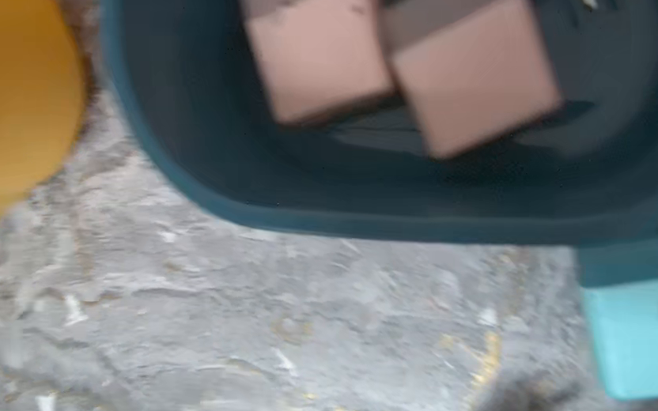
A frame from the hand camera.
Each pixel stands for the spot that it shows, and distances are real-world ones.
Question: Give me the direct distance from the spot at (525, 305) to the spot at (387, 55).
Answer: 9.2 cm

Question: How far back from the lens is the spot at (545, 281)?
Answer: 17.6 cm

Question: how far past the spot at (226, 206) is the spot at (525, 305), depth-wise
Answer: 3.5 cm

Question: I'd like the distance from the camera to the spot at (337, 295).
Answer: 20.5 cm

